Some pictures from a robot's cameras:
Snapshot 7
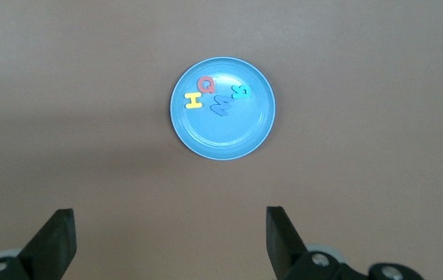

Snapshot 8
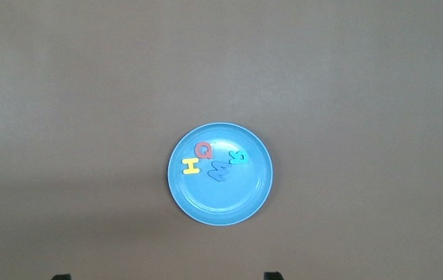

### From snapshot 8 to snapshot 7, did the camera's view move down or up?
Down

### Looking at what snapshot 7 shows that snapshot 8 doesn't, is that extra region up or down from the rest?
Down

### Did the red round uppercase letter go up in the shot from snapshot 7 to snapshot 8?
No

